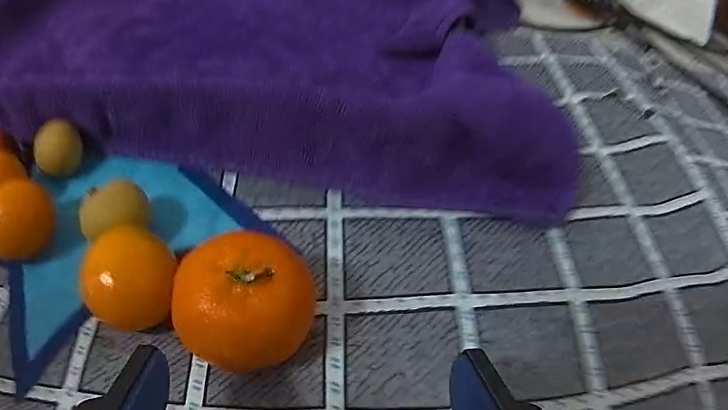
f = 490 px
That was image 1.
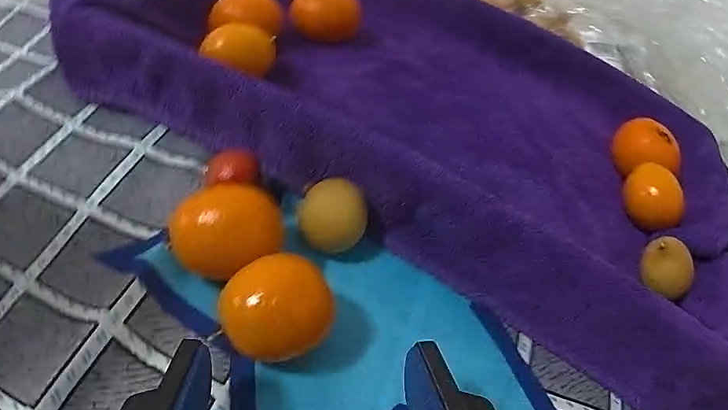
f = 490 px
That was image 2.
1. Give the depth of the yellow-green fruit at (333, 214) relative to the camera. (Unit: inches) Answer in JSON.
{"answer_in": 6.3}
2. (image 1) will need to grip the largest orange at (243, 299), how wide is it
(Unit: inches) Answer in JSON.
{"answer_in": 1.6}
